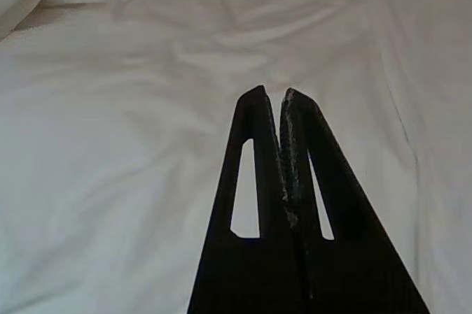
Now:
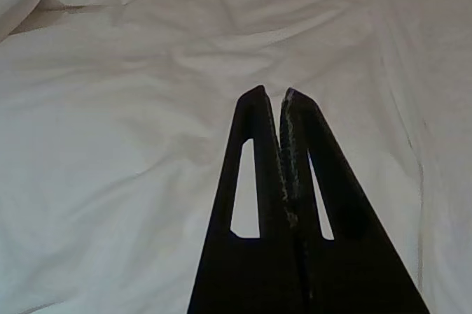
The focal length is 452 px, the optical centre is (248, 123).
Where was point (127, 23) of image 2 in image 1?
[128, 20]
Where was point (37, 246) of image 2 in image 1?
[40, 238]
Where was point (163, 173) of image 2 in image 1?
[164, 166]
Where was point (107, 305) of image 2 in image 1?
[109, 296]
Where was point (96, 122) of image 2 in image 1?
[98, 116]
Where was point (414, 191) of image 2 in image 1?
[411, 183]
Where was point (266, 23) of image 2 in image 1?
[265, 20]
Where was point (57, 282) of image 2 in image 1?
[60, 274]
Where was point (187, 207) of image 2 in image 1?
[188, 200]
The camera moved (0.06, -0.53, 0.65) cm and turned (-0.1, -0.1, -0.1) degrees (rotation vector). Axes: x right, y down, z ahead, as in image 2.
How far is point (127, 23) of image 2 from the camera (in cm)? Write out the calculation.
Match in image 1: (128, 20)
Lens distortion: small
Corrected for the turn = (128, 20) rotated by (0.1, 0.1, 0.1) degrees = (129, 19)
Shift in y = 19 - 23 = -4 px, too small to triangulate
Depth: about 49.3 cm
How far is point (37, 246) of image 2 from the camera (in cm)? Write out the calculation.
Match in image 1: (40, 238)
Lens distortion: small
Corrected for the turn = (40, 238) rotated by (0.1, 0.1, 0.1) degrees = (41, 237)
Shift in y = 237 - 246 = -9 px, too small to triangulate
Depth: about 35.7 cm
